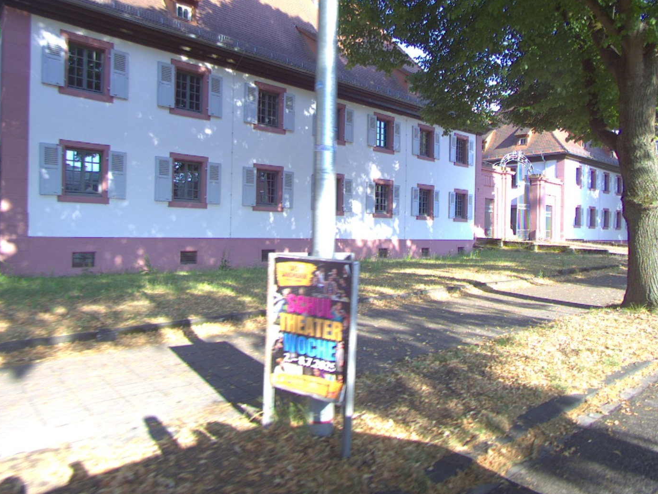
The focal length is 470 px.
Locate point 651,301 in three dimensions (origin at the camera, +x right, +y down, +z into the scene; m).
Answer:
(5.21, 0.85, 7.83)

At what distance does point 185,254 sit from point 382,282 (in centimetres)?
798

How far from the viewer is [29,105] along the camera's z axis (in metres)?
12.4

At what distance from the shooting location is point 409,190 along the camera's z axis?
2304 centimetres

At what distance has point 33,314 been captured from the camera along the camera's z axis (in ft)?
19.6

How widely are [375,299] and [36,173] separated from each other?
10088 millimetres

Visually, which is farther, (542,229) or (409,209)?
(542,229)

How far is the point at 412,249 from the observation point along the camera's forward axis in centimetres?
2330

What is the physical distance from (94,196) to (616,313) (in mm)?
13054

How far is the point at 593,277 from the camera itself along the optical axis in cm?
1347

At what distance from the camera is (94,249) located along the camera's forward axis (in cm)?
1356

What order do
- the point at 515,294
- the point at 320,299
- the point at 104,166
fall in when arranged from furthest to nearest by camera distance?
the point at 104,166 > the point at 515,294 > the point at 320,299

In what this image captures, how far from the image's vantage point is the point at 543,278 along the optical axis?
12.6m

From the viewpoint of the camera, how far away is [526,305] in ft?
28.3

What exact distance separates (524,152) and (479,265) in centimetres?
1970

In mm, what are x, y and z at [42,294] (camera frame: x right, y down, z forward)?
(-4819, 762, 7876)

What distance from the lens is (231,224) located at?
16.6 metres

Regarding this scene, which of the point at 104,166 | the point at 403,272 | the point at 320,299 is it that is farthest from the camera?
the point at 104,166

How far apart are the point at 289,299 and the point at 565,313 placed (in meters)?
4.46

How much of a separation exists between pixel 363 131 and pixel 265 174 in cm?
474

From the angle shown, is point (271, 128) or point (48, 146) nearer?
point (48, 146)

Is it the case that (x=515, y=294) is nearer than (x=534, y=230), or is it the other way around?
(x=515, y=294)

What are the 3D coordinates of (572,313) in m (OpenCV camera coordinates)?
(3.85, 1.01, 7.64)
